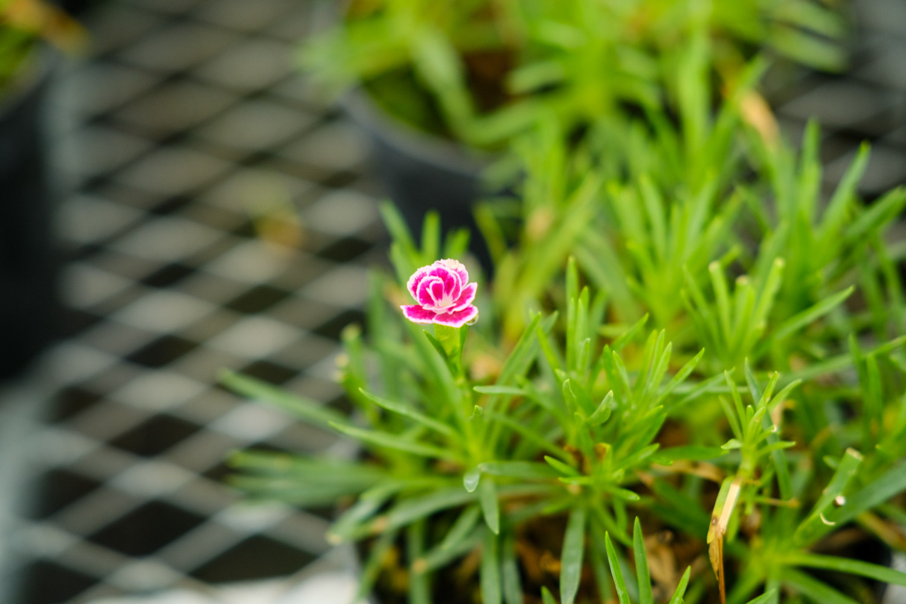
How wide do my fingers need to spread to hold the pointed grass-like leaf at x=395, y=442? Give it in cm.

0.4

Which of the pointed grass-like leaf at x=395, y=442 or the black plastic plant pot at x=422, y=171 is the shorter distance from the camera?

pointed grass-like leaf

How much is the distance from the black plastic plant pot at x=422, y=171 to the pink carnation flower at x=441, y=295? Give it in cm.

24.3

